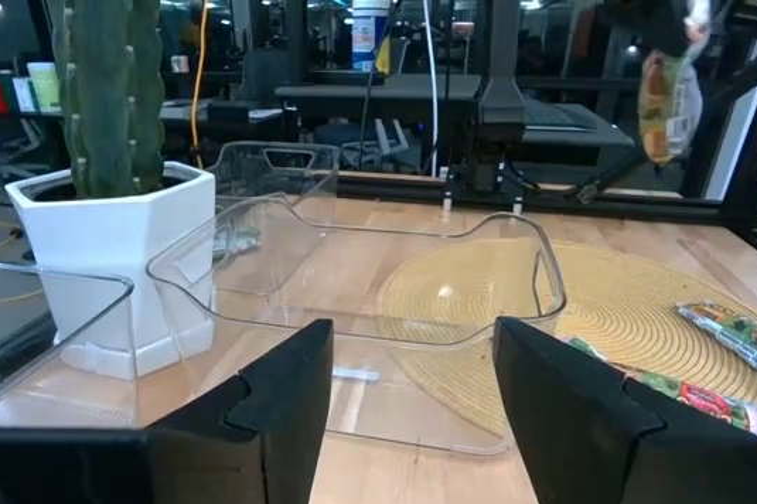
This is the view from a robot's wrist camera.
What left-right and up-down translation of the end effector aligns it with the green-brown granola bar @ (667, 94), leaving depth alone? Answer in a sentence.
Answer: Shift it 18.6cm right and 5.6cm up.
How far forward must the end effector still travel before its fingertips come level with the green-brown granola bar @ (667, 94)? Tell me briefly.
Answer: 21.8cm more.
